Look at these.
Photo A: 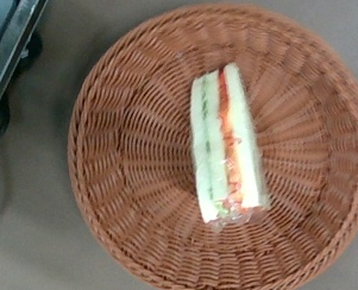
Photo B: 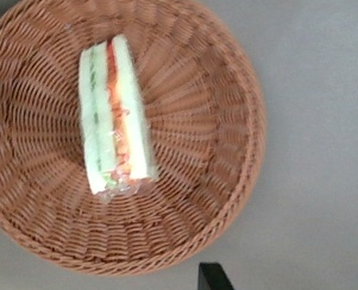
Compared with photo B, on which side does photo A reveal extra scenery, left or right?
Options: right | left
left
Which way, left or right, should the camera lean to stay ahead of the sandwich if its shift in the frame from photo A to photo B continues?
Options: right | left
left
